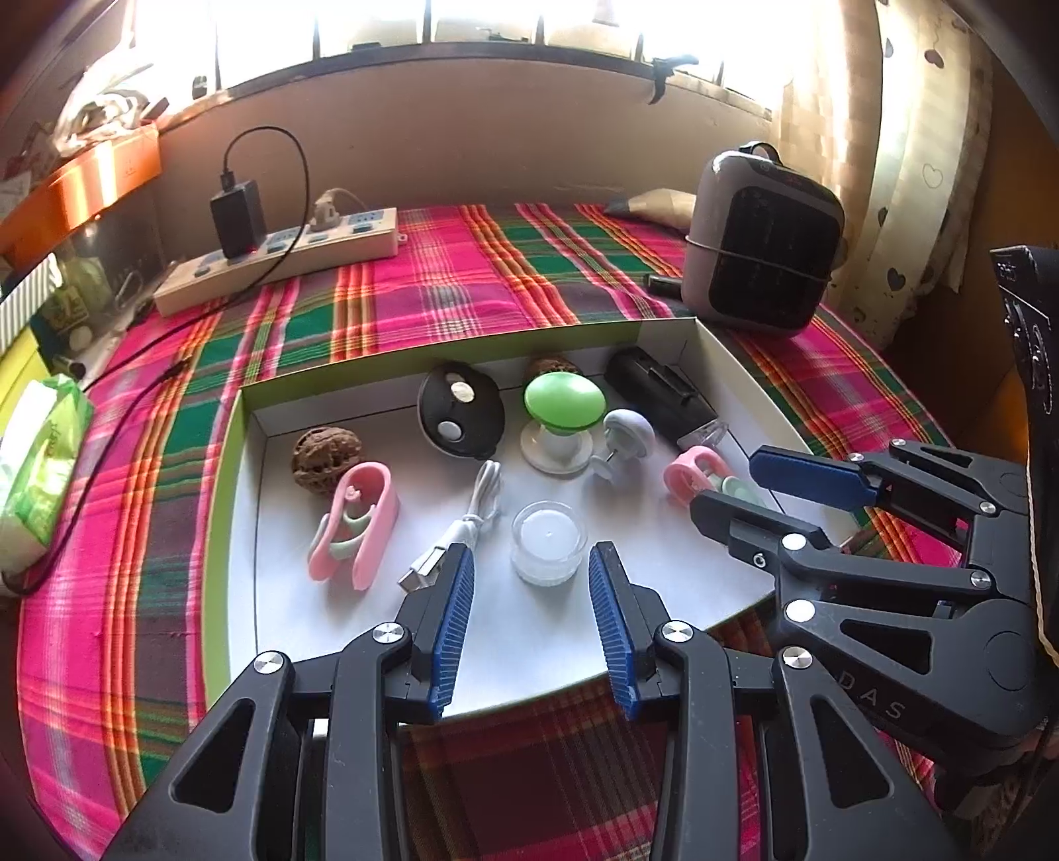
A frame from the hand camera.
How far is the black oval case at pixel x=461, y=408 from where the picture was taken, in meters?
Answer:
0.171 meters, roughly.
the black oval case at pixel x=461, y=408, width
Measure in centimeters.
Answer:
Close to 3.9 centimeters.
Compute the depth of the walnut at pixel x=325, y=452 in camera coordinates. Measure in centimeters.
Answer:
Looks like 14.3 centimeters.
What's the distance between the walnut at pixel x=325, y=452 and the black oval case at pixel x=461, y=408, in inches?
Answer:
That's roughly 2.4 inches.
